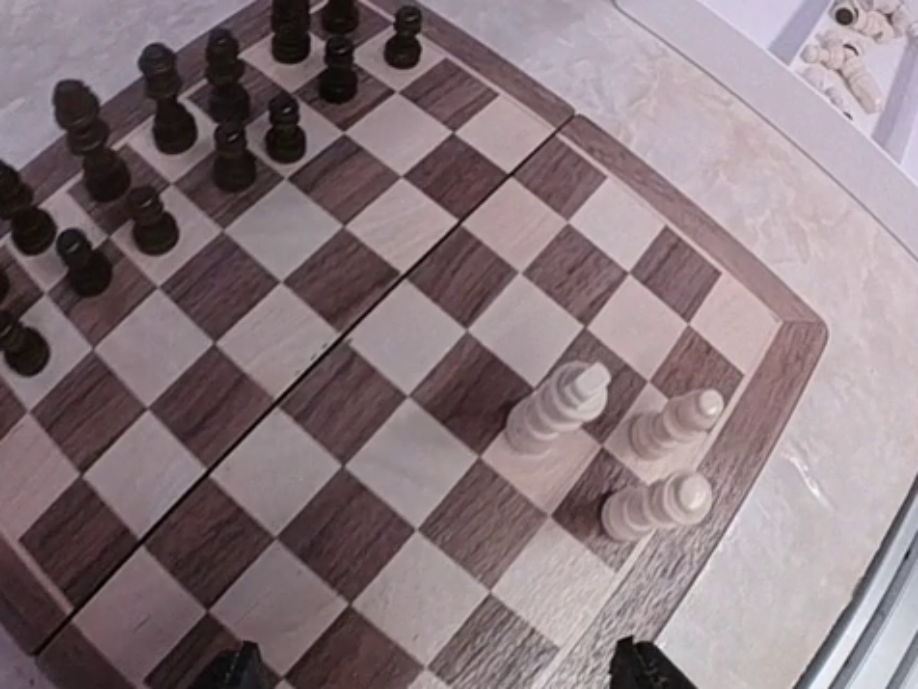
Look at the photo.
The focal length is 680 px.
How far are the gripper fingertips from the chessboard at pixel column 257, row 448? I need it in cm.
~12.4 cm
How far are the gripper fingertips from the small cream wooden pawn at pixel column 569, row 398? I need it in cm.
~9.4 cm
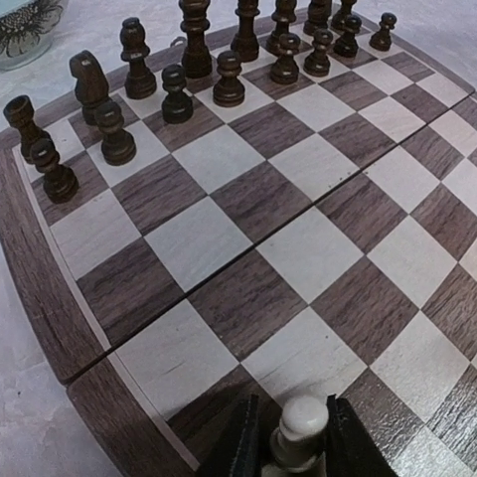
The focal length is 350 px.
How far are the gripper fingertips from the chessboard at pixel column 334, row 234? I need it in cm.
~6.8 cm
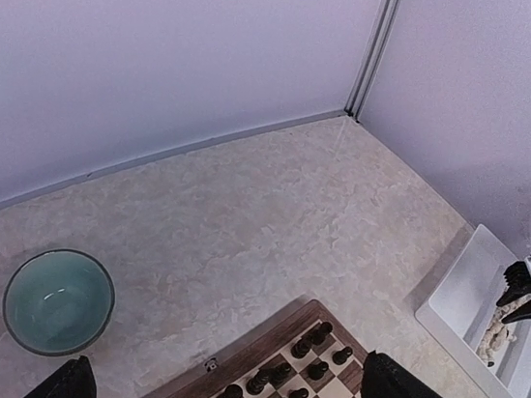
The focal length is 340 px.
How far are the gripper fingertips from the chessboard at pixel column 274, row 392? I need it in cm.
~25.2 cm
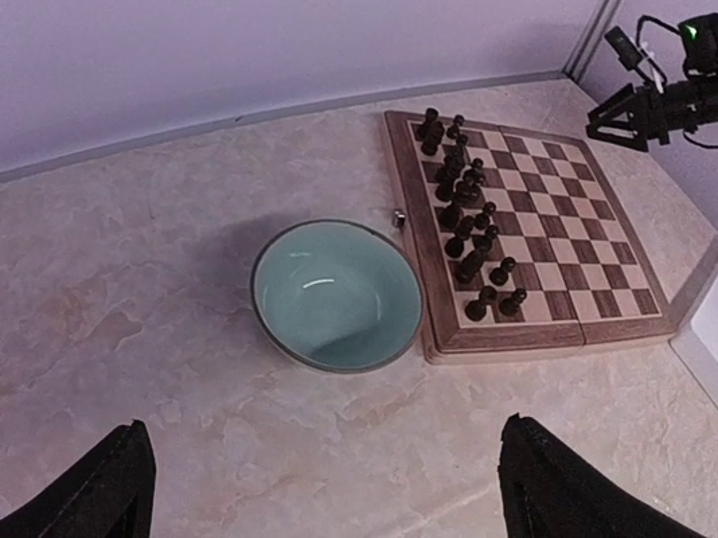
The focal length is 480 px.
How far are the gripper fingertips from the small pawn at pixel column 476, row 308? I need it in cm.
~29.2 cm
